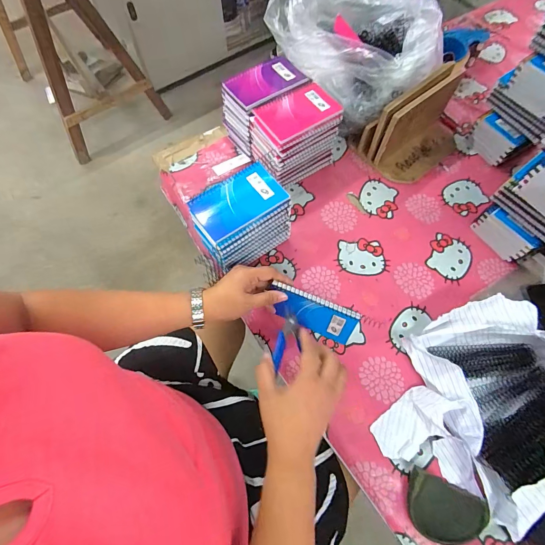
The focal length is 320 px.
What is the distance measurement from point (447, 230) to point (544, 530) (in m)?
0.427

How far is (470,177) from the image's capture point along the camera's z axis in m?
0.628

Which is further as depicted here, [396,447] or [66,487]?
[396,447]

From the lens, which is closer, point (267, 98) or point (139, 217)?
point (267, 98)

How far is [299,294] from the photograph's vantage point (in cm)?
45.1

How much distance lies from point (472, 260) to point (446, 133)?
11.32 inches

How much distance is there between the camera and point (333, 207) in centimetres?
60.1

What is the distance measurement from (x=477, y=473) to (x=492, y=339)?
0.185 metres

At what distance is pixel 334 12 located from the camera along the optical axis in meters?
0.578

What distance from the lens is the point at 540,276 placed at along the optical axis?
0.551 m

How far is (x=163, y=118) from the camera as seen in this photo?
1.581 meters

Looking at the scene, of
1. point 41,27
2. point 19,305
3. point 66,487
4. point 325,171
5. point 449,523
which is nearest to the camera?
point 66,487

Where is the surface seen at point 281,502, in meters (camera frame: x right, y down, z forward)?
(0.008, 0.220, 0.306)

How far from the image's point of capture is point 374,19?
59.6cm

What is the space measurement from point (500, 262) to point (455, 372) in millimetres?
239

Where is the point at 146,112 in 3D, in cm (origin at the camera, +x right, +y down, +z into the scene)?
(-61.2, -77.6, 155.5)

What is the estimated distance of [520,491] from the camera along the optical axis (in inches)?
14.42

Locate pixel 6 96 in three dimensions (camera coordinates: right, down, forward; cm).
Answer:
(-138.8, -92.0, 167.1)

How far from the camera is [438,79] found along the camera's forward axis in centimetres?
55.9

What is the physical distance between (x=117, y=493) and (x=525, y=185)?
0.598 metres

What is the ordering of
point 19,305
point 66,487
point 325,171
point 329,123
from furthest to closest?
point 325,171 > point 329,123 > point 19,305 > point 66,487

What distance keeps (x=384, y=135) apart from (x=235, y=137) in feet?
0.919

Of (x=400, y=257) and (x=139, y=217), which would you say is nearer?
(x=400, y=257)
